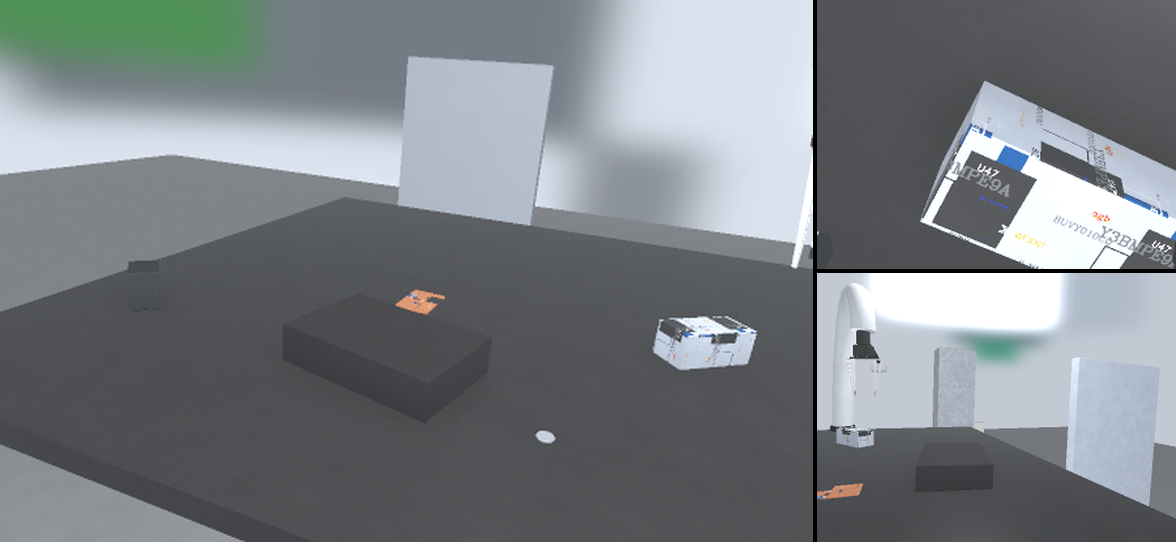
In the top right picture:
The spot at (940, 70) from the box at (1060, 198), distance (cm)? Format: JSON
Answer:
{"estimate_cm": 8.4}
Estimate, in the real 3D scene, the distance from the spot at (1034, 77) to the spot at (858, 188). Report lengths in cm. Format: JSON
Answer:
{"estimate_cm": 11.1}
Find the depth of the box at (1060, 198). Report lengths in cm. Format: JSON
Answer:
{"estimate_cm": 23.2}
